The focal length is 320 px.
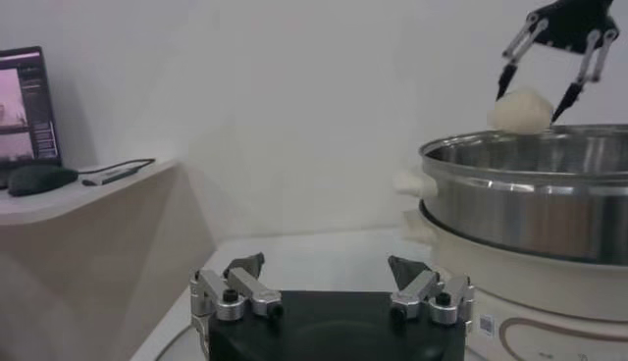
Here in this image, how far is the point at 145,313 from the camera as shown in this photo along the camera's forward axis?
0.816 meters

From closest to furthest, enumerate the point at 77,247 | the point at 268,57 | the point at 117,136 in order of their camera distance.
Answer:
1. the point at 268,57
2. the point at 117,136
3. the point at 77,247

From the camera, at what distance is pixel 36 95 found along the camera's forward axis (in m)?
0.639

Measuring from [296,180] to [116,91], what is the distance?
0.428m

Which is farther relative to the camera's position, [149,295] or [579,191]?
[149,295]

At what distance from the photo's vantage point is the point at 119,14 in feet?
2.110

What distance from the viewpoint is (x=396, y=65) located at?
630mm

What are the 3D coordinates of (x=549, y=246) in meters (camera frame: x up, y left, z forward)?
(-0.054, -0.196, 0.268)

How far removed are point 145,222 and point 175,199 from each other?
96 mm

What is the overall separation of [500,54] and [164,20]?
2.169 feet

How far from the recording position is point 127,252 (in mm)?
773

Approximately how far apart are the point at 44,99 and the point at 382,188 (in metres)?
0.712

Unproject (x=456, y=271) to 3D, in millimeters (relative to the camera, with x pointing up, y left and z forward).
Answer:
(-96, -152, 346)

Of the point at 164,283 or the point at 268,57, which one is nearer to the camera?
the point at 268,57

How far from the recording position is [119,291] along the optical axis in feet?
2.635

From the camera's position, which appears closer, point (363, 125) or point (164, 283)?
point (363, 125)

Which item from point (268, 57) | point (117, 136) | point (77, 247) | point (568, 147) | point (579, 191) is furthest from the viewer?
point (77, 247)

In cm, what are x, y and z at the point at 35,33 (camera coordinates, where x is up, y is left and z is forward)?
(30.5, 57.8, 66.2)

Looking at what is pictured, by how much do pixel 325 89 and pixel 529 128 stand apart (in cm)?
37.6

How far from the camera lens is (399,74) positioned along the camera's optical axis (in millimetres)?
634

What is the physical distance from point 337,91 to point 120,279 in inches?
27.20

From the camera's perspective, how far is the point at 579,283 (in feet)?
0.865

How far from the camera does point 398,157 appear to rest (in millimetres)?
675
